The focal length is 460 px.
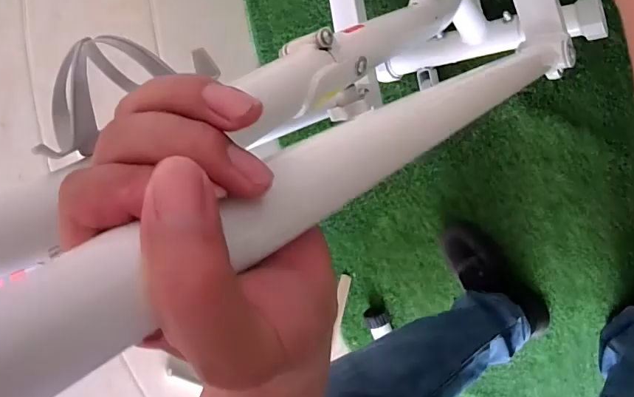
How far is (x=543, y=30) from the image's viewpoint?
0.43 m

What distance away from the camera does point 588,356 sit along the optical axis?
0.77m

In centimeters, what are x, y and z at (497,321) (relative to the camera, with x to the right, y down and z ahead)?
(28.5, 20.8, 68.5)

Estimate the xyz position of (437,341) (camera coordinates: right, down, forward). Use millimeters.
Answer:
(165, 211, 624)

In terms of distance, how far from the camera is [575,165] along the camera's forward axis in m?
0.66

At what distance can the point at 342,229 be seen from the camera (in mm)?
1154

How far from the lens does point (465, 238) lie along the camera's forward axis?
82.6 cm

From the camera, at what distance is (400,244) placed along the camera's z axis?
3.284 feet

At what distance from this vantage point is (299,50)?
387 millimetres

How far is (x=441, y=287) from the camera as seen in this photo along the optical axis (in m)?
0.95

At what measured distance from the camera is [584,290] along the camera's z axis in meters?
0.72
